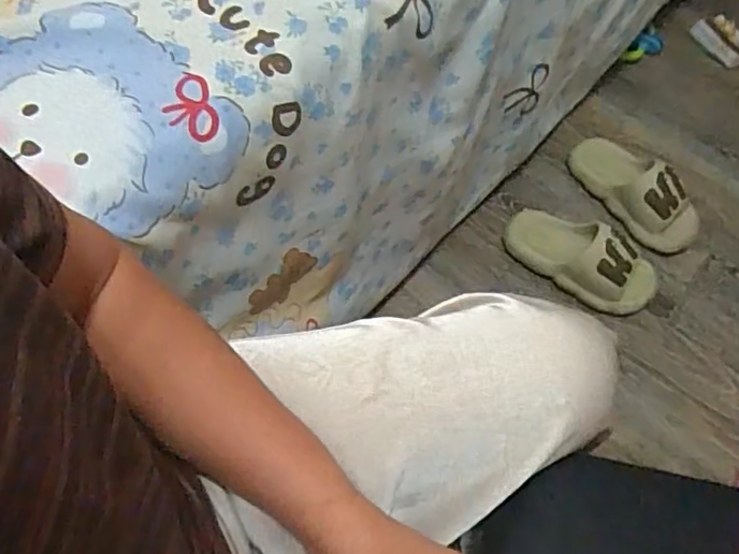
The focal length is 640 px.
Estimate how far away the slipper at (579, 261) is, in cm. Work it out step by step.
Opposite edges: (516, 214), (652, 299)
Real size parallel to the image plane ≈ 24.7 cm
Apparent size = √((652 - 516)² + (299 - 214)²) = 160 px
Depth = focal length · real size / apparent size = 640 · 24.7 / 160 = 98.8 cm
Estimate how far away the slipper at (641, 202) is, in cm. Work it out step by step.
Opposite edges: (586, 138), (691, 243)
Real size parallel to the image plane ≈ 23.8 cm
Apparent size = √((691 - 586)² + (243 - 138)²) = 148 px
Depth = focal length · real size / apparent size = 640 · 23.8 / 148 = 102.9 cm
